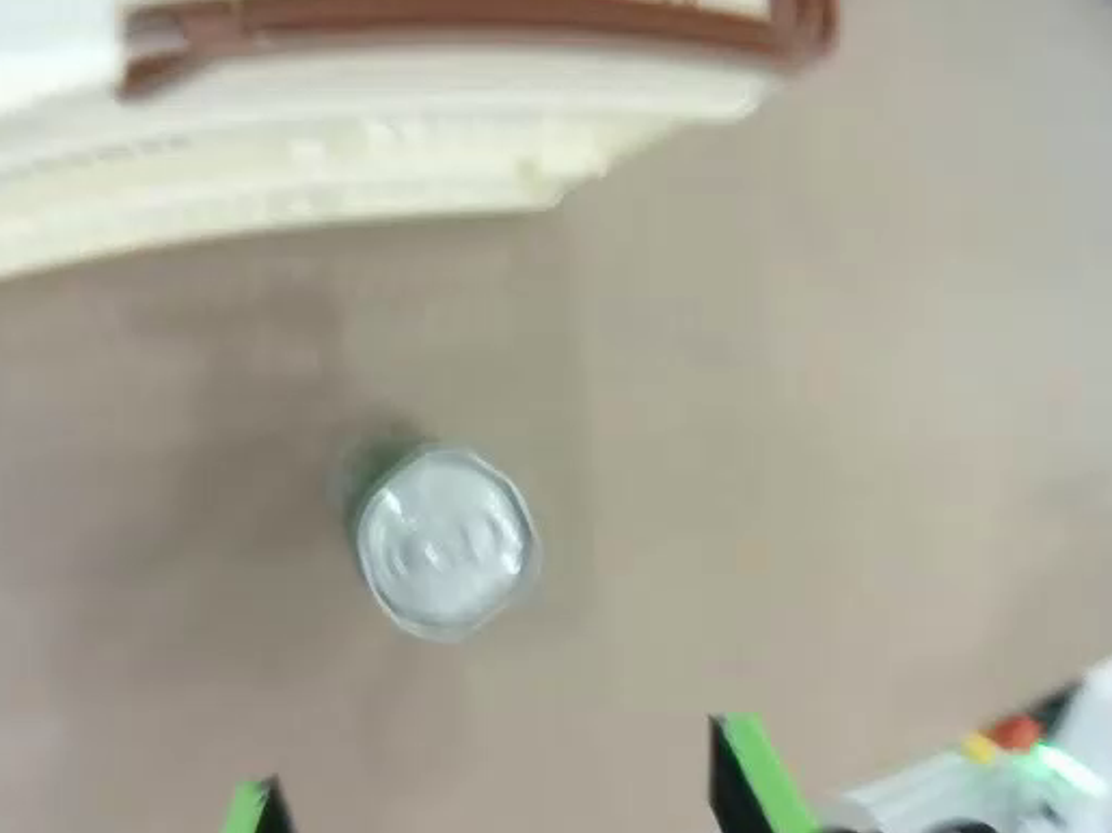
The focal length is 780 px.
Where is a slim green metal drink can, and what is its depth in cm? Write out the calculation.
Position in the image: (445, 540)
Opposite edges: (363, 576), (515, 485)
Apparent size = √((515 - 363)² + (576 - 485)²) = 177 px
True size ≈ 5.0 cm
Distance = focal length × true size / apparent size = 780 × 5.0 / 177 = 22.0 cm
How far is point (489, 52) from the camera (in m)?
0.141
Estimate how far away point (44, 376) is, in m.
0.307
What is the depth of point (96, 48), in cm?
11.9
